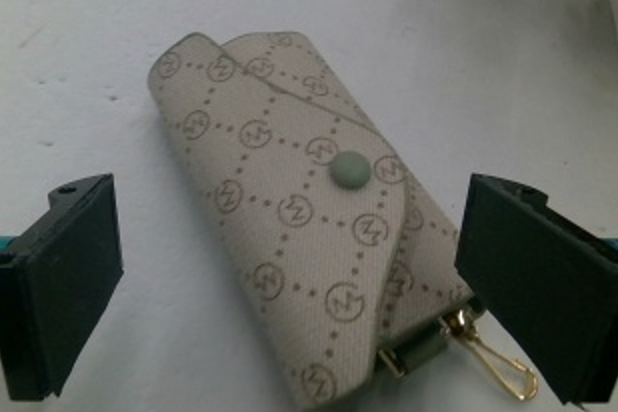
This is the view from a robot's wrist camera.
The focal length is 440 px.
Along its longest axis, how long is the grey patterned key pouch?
4.1 inches
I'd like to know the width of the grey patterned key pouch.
1.9 inches
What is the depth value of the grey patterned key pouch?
4.0 inches
